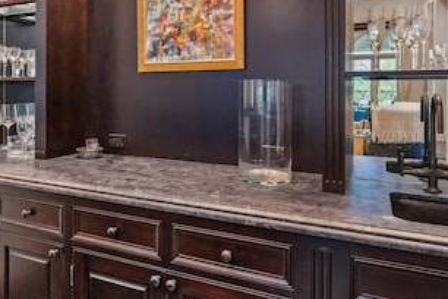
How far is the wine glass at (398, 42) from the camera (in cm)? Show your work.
Opposite edges: (398, 8), (397, 69)
True size ≈ 24.5 cm
Size in the image = sqrt((398 - 397)^2 + (69 - 8)^2) = 61 px
Focal length ≈ 400 px
Depth = focal length * true size / size in the image = 400 * 24.5 / 61 = 160.7 cm
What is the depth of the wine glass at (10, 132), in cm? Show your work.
Opposite edges: (10, 104), (10, 154)
True size ≈ 30.5 cm
Size in the image = 154 - 104 = 50 px
Depth = focal length * true size / size in the image = 400 * 30.5 / 50 = 244.0 cm
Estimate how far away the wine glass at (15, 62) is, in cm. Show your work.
Opposite edges: (13, 46), (14, 77)
True size ≈ 18.9 cm
Size in the image = sqrt((14 - 13)^2 + (77 - 46)^2) = 31 px
Depth = focal length * true size / size in the image = 400 * 18.9 / 31 = 243.9 cm
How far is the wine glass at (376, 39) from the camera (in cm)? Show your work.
Opposite edges: (375, 9), (375, 70)
True size ≈ 25.4 cm
Size in the image = 70 - 9 = 61 px
Depth = focal length * true size / size in the image = 400 * 25.4 / 61 = 166.6 cm
